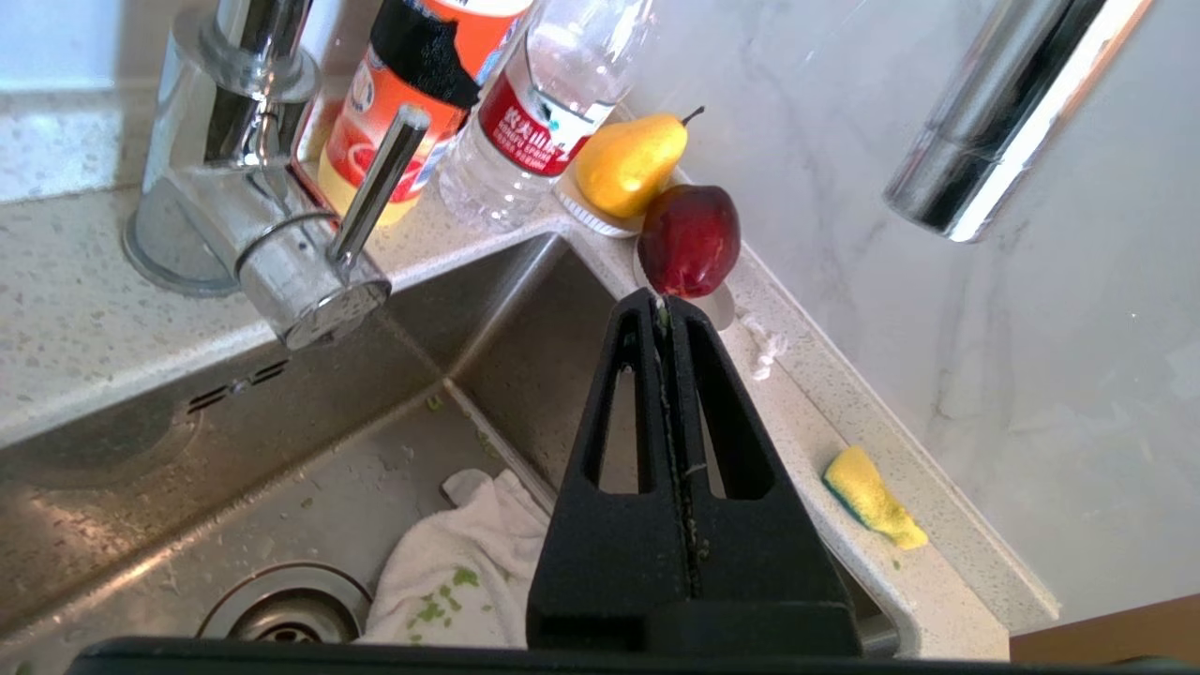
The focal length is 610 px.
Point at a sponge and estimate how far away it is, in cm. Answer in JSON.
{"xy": [873, 497], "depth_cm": 47.7}
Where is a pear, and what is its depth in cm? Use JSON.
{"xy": [628, 160], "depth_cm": 46.2}
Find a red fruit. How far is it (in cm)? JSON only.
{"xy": [688, 240], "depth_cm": 45.0}
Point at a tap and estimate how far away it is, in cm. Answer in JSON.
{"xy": [280, 254], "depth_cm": 21.0}
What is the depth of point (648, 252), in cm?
46.7
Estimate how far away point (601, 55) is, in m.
0.314
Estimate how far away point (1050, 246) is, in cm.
42.4
